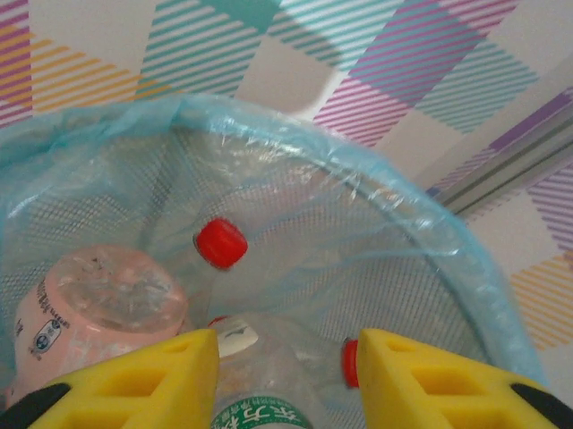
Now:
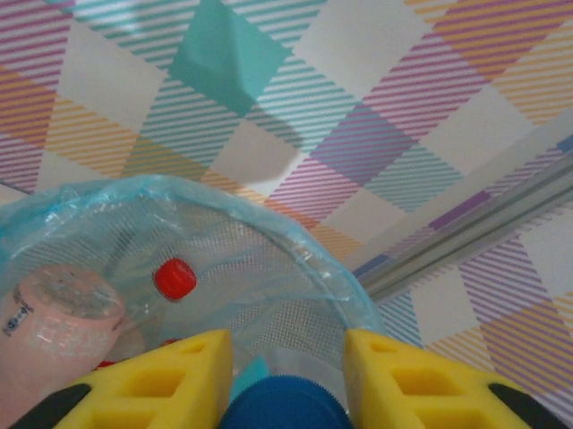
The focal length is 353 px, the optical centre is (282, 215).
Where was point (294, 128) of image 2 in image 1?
[327, 39]
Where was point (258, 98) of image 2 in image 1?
[281, 4]
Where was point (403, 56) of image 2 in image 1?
out of view
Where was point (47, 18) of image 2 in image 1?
out of view
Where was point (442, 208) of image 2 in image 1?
[508, 123]
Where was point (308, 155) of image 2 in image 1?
[347, 75]
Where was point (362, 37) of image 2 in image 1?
out of view
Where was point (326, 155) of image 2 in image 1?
[368, 71]
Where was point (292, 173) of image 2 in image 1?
[328, 101]
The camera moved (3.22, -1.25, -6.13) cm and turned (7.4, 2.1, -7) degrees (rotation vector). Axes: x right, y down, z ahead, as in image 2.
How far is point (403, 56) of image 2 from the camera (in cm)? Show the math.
Same point in image 1: out of view, so can't triangulate
Depth ≈ 32.3 cm
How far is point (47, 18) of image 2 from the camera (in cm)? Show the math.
Same point in image 1: out of view, so can't triangulate
Depth ≈ 30.7 cm
